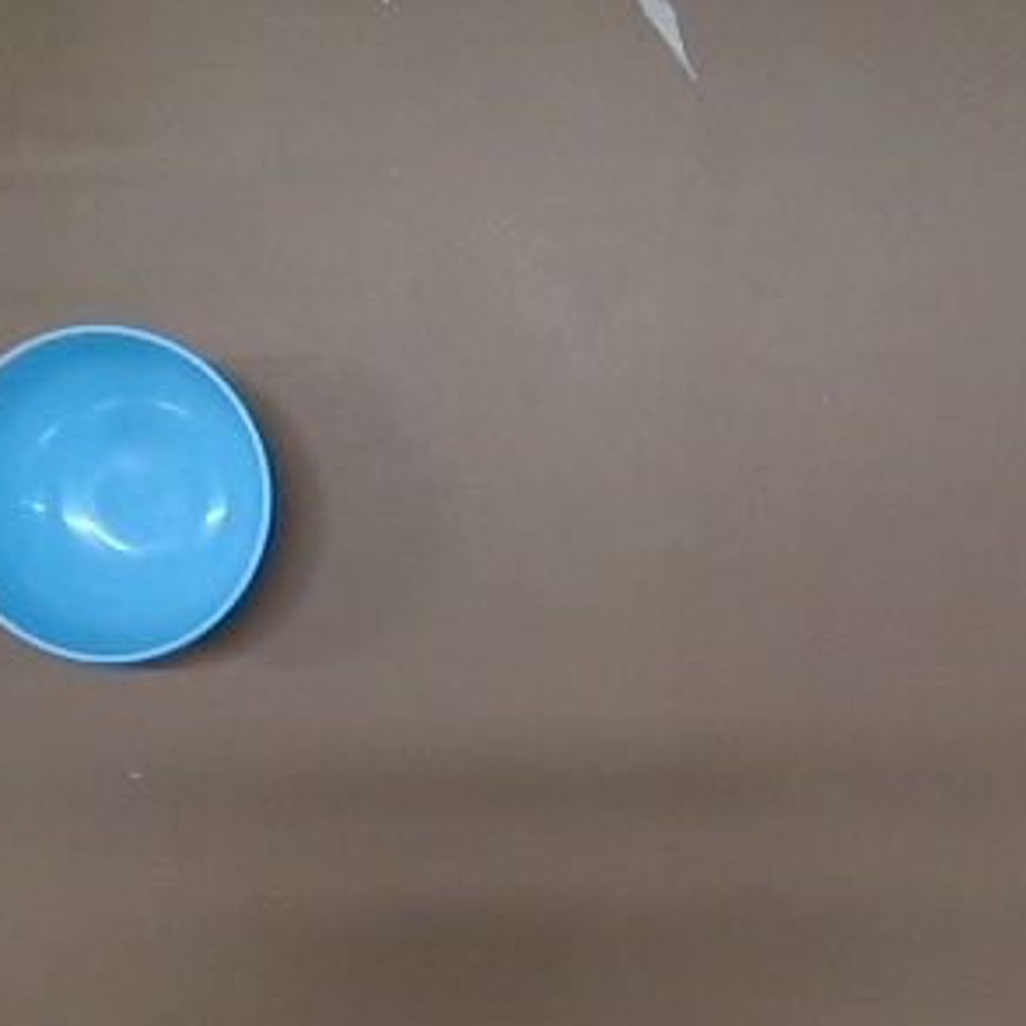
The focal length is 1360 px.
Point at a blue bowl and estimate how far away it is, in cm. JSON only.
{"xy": [103, 474], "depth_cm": 58.0}
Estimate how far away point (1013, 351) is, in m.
0.58
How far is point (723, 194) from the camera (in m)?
0.58
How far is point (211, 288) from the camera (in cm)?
58.5
